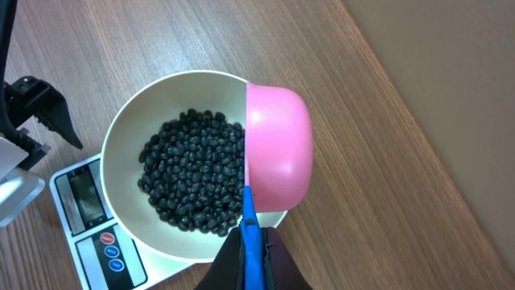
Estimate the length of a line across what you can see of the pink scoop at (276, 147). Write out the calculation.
True size ≈ 3.5 cm
Edges: (245, 147), (312, 147)
Apparent size = 312 - 245 = 67 px
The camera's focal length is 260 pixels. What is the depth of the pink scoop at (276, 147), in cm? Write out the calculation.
Distance = focal length * true size / apparent size = 260 * 3.5 / 67 = 13.6 cm
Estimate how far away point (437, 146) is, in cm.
38.1
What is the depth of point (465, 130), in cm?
33.8
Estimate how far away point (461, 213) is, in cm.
36.1
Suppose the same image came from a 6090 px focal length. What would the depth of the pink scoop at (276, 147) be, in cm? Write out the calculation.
Distance = focal length * true size / apparent size = 6090 * 3.5 / 67 = 318.1 cm
